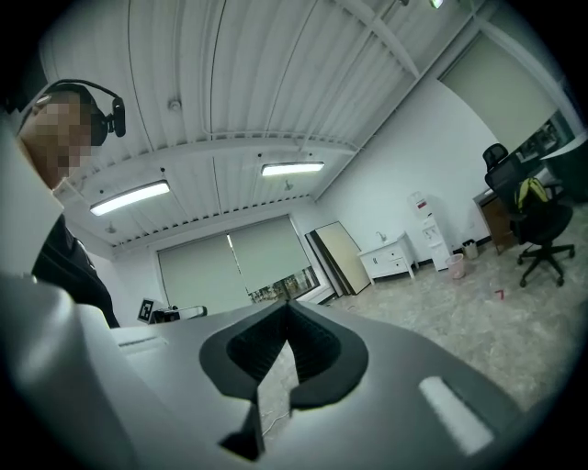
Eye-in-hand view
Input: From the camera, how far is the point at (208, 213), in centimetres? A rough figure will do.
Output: 285 cm.
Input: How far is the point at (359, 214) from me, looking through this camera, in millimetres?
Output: 3263 mm.
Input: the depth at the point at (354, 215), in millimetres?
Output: 3416 mm.
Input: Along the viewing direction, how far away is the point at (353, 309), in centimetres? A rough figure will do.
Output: 221 cm.
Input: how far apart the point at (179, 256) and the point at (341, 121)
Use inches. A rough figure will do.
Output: 171 in.
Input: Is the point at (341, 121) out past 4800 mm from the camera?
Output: No.
